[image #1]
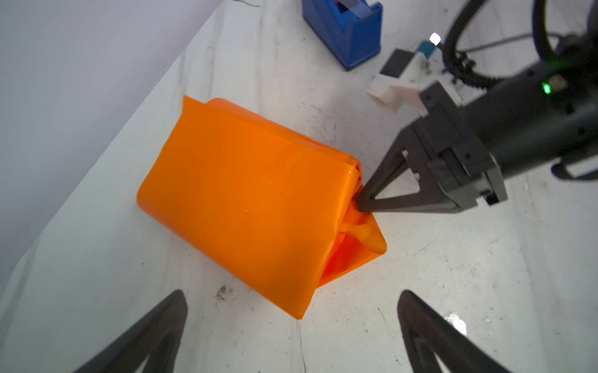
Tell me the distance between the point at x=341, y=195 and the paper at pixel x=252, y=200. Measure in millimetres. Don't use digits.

Eighty-two millimetres.

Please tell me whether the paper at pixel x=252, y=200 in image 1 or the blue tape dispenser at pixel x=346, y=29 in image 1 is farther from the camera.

The blue tape dispenser.

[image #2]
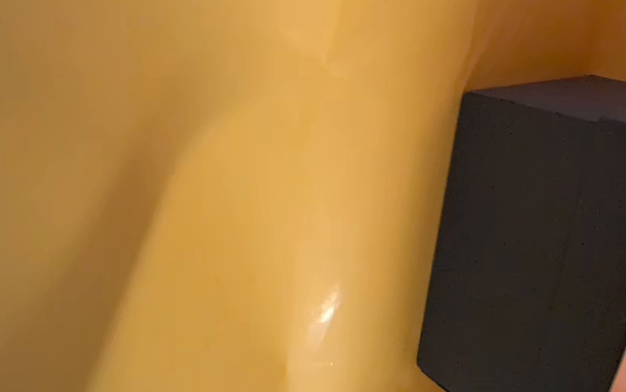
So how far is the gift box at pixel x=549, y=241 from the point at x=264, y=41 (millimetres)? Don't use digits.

One hundred thirty-four millimetres.

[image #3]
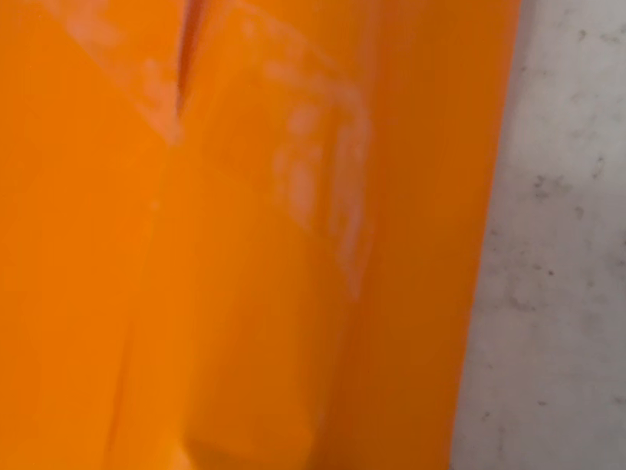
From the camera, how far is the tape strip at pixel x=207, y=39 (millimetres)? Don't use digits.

Seventy-three millimetres.

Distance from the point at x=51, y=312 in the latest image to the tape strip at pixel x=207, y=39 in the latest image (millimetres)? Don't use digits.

Forty-five millimetres.

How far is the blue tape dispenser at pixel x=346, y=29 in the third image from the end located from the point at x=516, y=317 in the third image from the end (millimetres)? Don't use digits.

Three hundred sixty-three millimetres.

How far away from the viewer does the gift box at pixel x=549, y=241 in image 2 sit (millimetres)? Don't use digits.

Two hundred two millimetres.

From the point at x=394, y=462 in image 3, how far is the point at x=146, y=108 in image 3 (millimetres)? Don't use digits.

Seventy-six millimetres.

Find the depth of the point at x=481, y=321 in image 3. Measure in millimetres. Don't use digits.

One hundred twenty-one millimetres.

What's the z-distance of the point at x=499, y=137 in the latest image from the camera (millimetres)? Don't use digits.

One hundred twenty-six millimetres.

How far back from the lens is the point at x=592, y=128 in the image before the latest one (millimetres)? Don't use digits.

One hundred eighty-four millimetres.

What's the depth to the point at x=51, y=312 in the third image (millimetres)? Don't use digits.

Eighty millimetres.

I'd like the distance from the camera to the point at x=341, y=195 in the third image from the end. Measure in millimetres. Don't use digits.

One hundred eighty-two millimetres.

